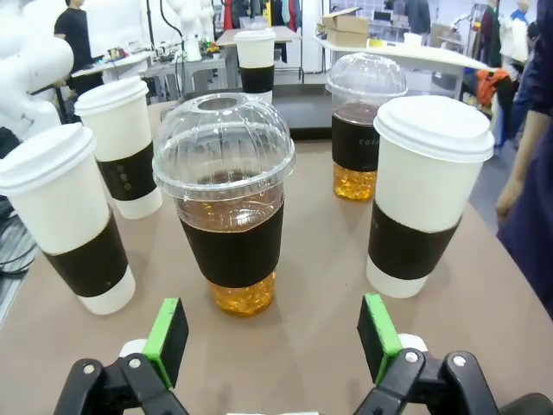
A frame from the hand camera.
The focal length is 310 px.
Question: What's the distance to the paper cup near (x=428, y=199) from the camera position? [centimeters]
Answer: Roughly 19.5 centimeters.

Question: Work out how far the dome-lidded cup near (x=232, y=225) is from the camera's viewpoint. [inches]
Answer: About 7.2 inches.

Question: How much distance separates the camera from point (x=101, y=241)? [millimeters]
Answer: Its depth is about 223 millimeters.

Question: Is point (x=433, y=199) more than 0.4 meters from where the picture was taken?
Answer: No.

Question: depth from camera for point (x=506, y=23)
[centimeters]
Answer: It's roughly 254.7 centimeters from the lens.

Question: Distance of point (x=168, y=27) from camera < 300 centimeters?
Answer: Yes.

